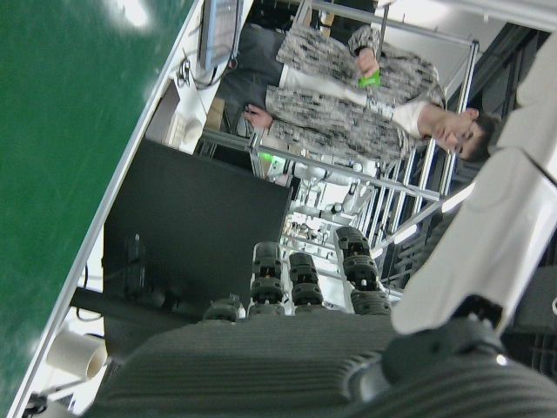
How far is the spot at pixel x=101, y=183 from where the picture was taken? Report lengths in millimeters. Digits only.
331

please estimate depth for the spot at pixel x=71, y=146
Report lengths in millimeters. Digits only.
280

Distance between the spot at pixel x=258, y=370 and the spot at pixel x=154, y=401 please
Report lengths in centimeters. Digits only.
2.4

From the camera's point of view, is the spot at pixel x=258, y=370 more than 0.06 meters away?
yes

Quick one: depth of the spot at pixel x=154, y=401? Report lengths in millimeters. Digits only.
90

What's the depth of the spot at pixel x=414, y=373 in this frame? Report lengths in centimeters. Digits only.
7.9

